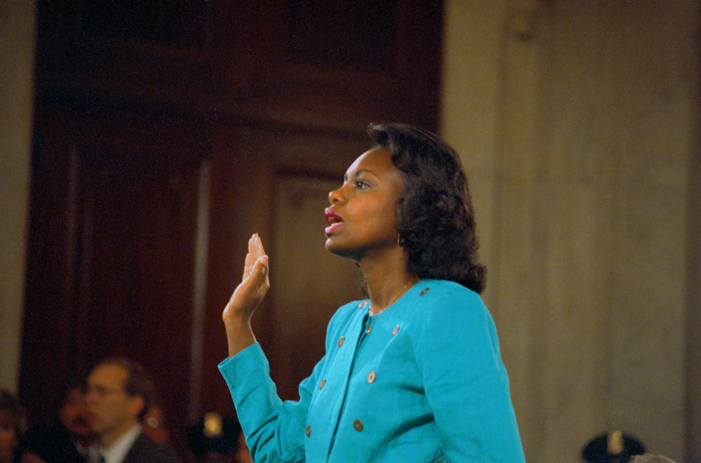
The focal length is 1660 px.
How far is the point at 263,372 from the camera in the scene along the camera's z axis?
11.8 feet

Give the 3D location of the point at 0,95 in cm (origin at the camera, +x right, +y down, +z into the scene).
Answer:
(-155, -60, 734)

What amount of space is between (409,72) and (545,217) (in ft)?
3.53

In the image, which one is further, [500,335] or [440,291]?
[500,335]

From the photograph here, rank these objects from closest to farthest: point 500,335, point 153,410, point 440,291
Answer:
1. point 440,291
2. point 153,410
3. point 500,335

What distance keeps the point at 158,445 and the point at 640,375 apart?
3.47 m

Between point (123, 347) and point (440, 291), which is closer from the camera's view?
point (440, 291)

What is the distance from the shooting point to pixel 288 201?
852cm

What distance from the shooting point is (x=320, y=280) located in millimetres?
8570

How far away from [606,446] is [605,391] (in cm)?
165

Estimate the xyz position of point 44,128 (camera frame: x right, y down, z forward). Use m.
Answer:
(-1.43, -0.48, 7.75)

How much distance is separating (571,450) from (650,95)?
2039mm

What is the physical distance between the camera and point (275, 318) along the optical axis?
8.41 m

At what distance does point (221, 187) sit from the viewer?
8.33 m

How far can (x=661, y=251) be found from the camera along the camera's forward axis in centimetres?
912

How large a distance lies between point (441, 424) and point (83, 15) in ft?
17.7

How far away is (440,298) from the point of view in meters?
3.08

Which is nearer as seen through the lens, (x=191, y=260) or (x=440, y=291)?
(x=440, y=291)

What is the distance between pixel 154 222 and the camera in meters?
8.04

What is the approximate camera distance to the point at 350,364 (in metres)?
3.28

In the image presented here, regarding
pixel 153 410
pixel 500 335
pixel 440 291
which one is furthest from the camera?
pixel 500 335

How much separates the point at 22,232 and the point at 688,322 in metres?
3.71

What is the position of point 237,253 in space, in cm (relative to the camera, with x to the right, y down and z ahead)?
(-56, 11, 825)
